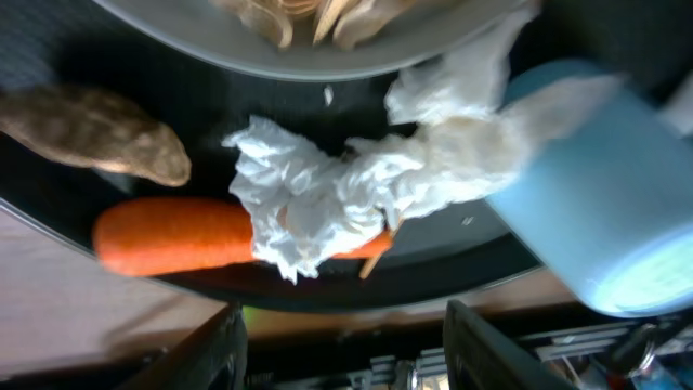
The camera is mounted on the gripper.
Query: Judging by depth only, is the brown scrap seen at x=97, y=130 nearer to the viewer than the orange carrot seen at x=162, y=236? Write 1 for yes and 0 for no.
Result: 1
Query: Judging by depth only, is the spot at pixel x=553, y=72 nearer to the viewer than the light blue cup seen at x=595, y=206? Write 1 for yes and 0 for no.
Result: 0
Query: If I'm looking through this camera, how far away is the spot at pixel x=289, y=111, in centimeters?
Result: 14.8
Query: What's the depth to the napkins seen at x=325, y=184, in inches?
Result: 6.1
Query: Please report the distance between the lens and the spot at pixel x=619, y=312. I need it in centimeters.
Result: 13.3
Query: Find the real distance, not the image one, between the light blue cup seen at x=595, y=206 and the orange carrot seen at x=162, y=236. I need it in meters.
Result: 0.164
